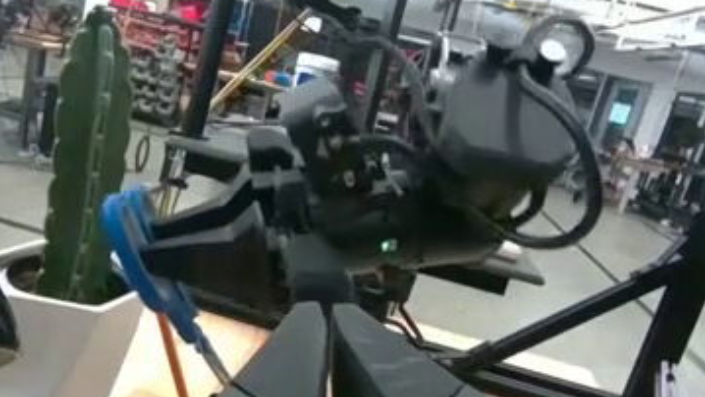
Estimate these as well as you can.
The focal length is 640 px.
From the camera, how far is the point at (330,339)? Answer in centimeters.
The camera is 9.3 centimeters from the point at (330,339).
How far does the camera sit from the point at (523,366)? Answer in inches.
Its depth is about 39.7 inches.
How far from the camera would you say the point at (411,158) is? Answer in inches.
Somewhere near 12.8 inches.
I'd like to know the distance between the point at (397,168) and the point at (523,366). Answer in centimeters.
It comes to 77.7 centimeters.
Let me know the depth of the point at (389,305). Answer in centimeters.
It's about 93.5 centimeters away.
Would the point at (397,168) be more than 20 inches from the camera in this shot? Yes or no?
no
